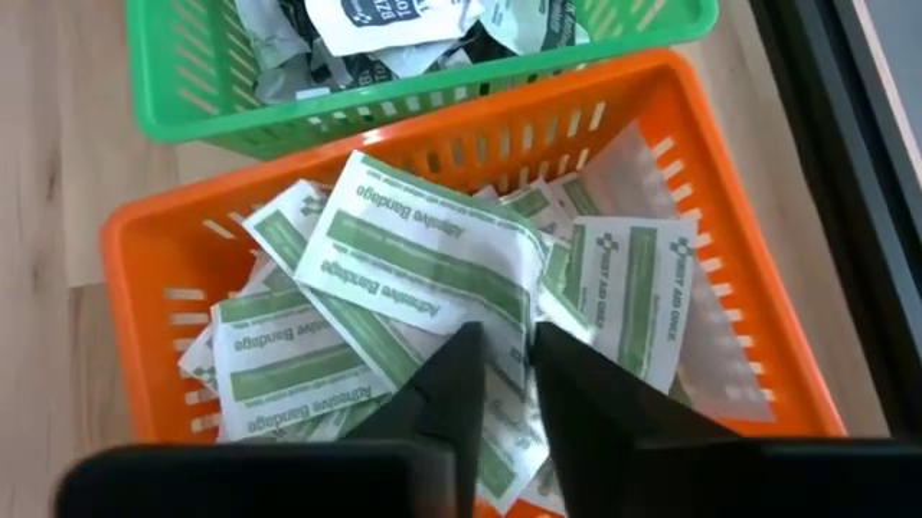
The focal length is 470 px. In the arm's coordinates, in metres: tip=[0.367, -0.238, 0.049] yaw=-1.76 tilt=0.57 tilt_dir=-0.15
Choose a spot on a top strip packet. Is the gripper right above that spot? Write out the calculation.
Top strip packet: pixel (497, 338)
Where the gripper would land: (515, 337)
Offset right in the picture ≈ -0.004 m
Offset up in the picture ≈ 0.000 m
Picture right, in the arm's axes = (cos(yaw), sin(yaw)) = (cos(-1.76), sin(-1.76)) = (-0.188, -0.982)
Picture up, in the arm's axes = (-sin(yaw), cos(yaw)) = (0.982, -0.188)
Move = offset right · picture right + offset up · picture up = -0.004 · (-0.188, -0.982) + 0.000 · (0.982, -0.188) = (0.001, 0.004) m
Target = tip + move = (0.367, -0.238) + (0.001, 0.004) = (0.368, -0.234) m
Length of the move = √(0.001² + 0.004²) = 0.004 m
Lined up (within 0.02 m)? 0.004 < 0.02, so yes
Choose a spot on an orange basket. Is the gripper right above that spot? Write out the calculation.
Orange basket: pixel (785, 366)
Where the gripper would land: (515, 337)
Offset right in the picture ≈ 0.063 m
Offset up in the picture ≈ -0.006 m
Picture right, in the arm's axes = (cos(yaw), sin(yaw)) = (cos(-1.76), sin(-1.76)) = (-0.188, -0.982)
Picture up, in the arm's axes = (-sin(yaw), cos(yaw)) = (0.982, -0.188)
Move = offset right · picture right + offset up · picture up = 0.063 · (-0.188, -0.982) + (-0.006) · (0.982, -0.188) = (-0.018, -0.061) m
Target = tip + move = (0.367, -0.238) + (-0.018, -0.061) = (0.349, -0.299) m
Length of the move = √((-0.018)² + (-0.061)²) = 0.064 m
Lined up (within 0.02 m)? 0.064 ≥ 0.02, so no
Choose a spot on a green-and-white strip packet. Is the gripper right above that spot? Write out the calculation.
Green-and-white strip packet: pixel (411, 259)
Where the gripper would land: (515, 337)
Offset right in the picture ≈ -0.025 m
Offset up in the picture ≈ 0.020 m
Picture right, in the arm's axes = (cos(yaw), sin(yaw)) = (cos(-1.76), sin(-1.76)) = (-0.188, -0.982)
Picture up, in the arm's axes = (-sin(yaw), cos(yaw)) = (0.982, -0.188)
Move = offset right · picture right + offset up · picture up = -0.025 · (-0.188, -0.982) + 0.020 · (0.982, -0.188) = (0.024, 0.021) m
Target = tip + move = (0.367, -0.238) + (0.024, 0.021) = (0.391, -0.217) m
Length of the move = √(0.024² + 0.021²) = 0.032 m
Lined up (within 0.02 m)? 0.032 ≥ 0.02, so no
